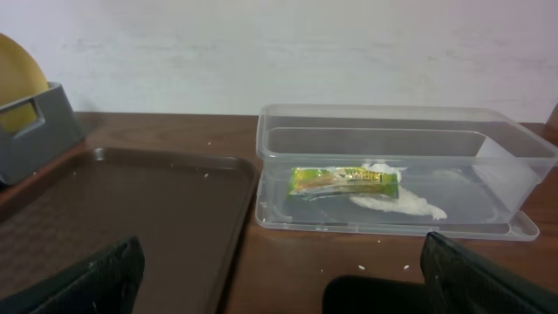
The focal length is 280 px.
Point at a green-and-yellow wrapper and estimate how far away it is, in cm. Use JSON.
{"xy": [316, 182], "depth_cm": 35.0}
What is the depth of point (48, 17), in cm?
53.2
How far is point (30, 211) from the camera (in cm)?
35.0
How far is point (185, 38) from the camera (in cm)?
53.9
